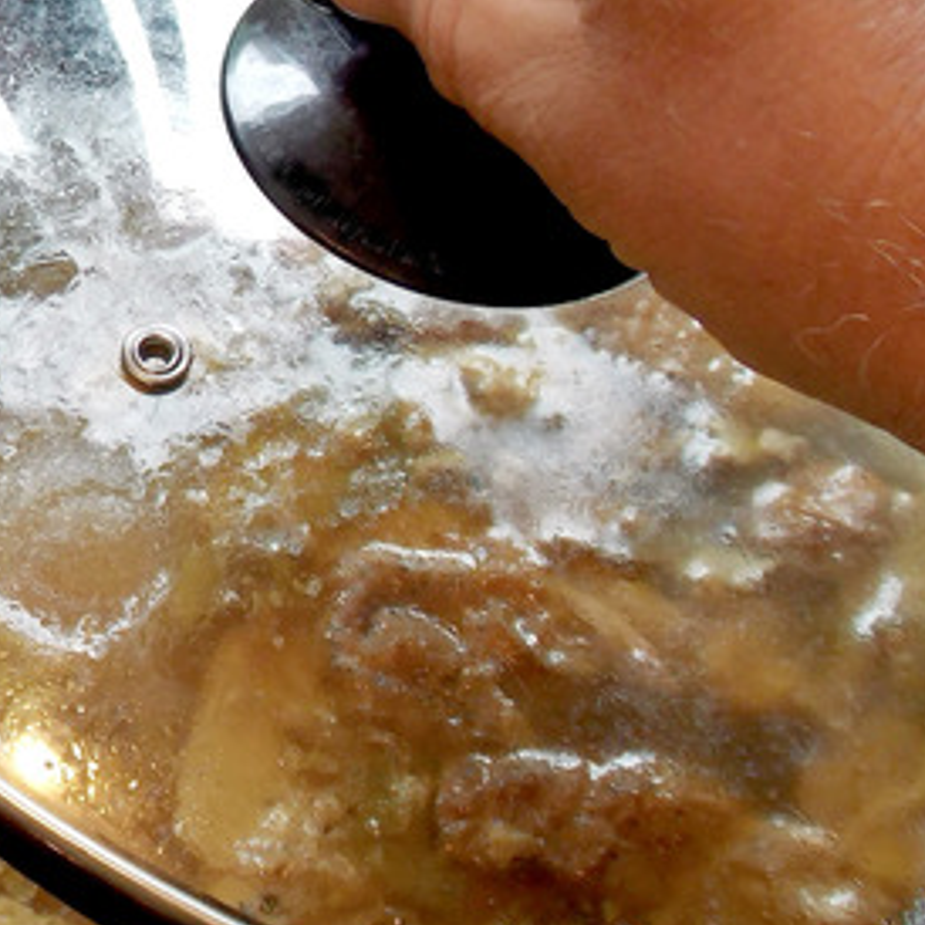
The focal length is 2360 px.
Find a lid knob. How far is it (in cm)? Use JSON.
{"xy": [393, 160], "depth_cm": 32.8}
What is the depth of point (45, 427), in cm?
32.5
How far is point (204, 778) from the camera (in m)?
0.310
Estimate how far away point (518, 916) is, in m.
0.312
